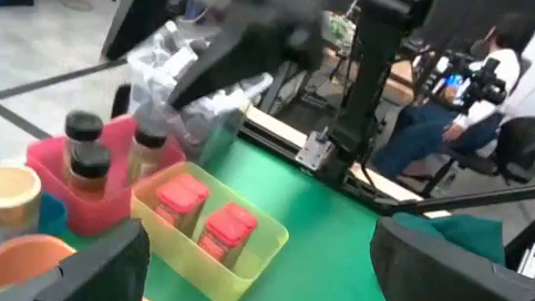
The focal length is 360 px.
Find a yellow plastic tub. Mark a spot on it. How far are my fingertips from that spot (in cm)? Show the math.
Where the fingertips would meet: at (259, 237), depth ≈ 11.0 cm
Yellow plastic tub: at (224, 283), depth ≈ 41.0 cm
Ahead = object depth − fingertip depth = 41.0 − 11.0 = 30.0 cm
Right of the fingertips ≈ -1.2 cm
Down from the fingertips ≈ 10.6 cm
Distance = √(ahead² + right² + down²) = √(30.0² + (-1.2)² + 10.6²) = 31.8 cm
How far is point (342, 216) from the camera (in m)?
0.68
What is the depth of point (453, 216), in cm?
65.7
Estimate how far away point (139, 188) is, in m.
0.46
